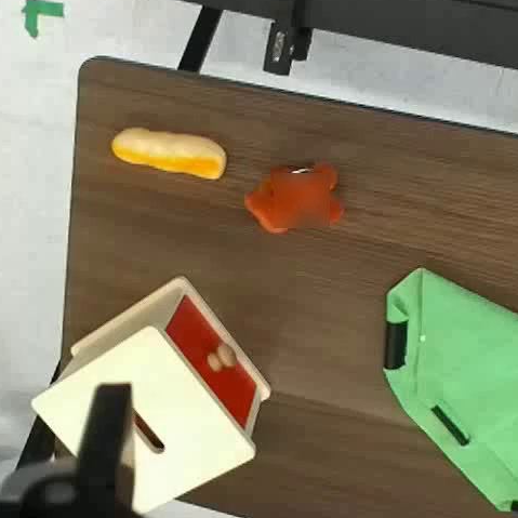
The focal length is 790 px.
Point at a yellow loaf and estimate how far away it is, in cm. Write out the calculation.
Position in the image: (172, 151)
Edge pixels: (113, 140), (225, 161)
Span in the image = √((225 - 113)² + (161 - 140)²) = 114 px
Actual span ≈ 10.4 cm
Depth = focal length · actual span / span in the image = 790 · 10.4 / 114 = 72.1 cm
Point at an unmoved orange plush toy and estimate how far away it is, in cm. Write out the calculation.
Position in the image: (292, 200)
Edge pixels: (288, 167), (297, 225)
Span in the image = √((297 - 288)² + (225 - 167)²) = 59 px
Actual span ≈ 4.7 cm
Depth = focal length · actual span / span in the image = 790 · 4.7 / 59 = 62.9 cm
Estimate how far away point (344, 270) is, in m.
0.713
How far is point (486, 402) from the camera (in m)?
0.714
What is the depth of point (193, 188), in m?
0.716
